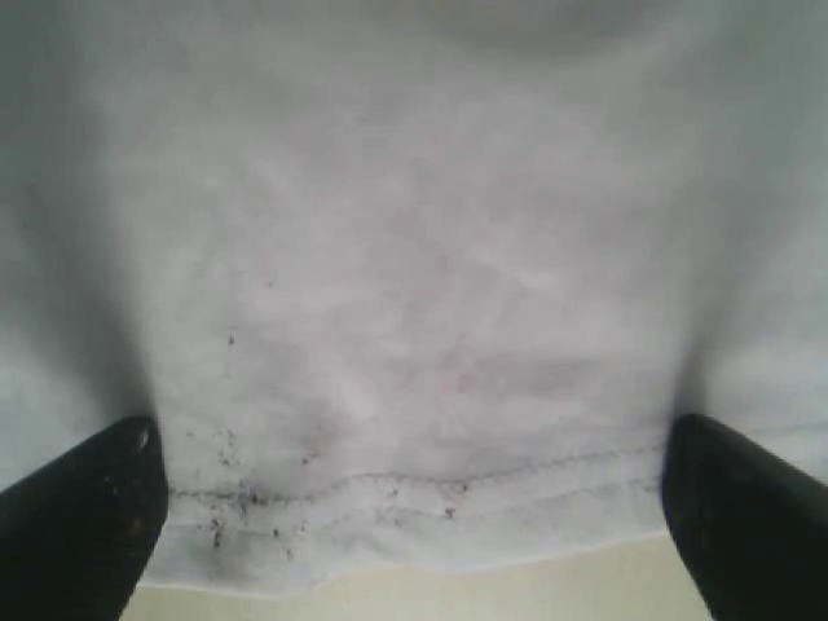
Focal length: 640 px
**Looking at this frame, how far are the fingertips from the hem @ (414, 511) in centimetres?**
roughly 1.3 centimetres

